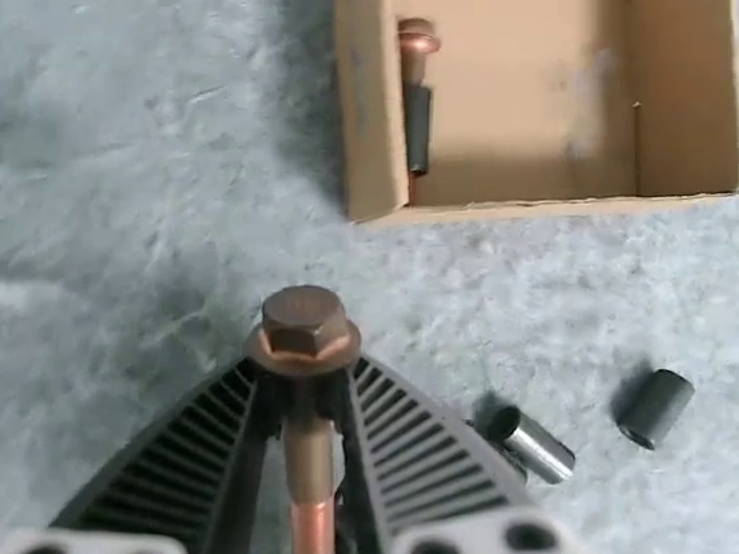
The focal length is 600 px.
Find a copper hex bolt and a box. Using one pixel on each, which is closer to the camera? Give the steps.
Copper hex bolt: at (305, 340), depth ≈ 10.7 cm
Box: at (583, 80), depth ≈ 28.0 cm
Compare the depths: 10.7 < 28.0
Closer to the camera: copper hex bolt
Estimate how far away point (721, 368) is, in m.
0.297
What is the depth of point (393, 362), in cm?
24.9
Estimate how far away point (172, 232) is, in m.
0.227
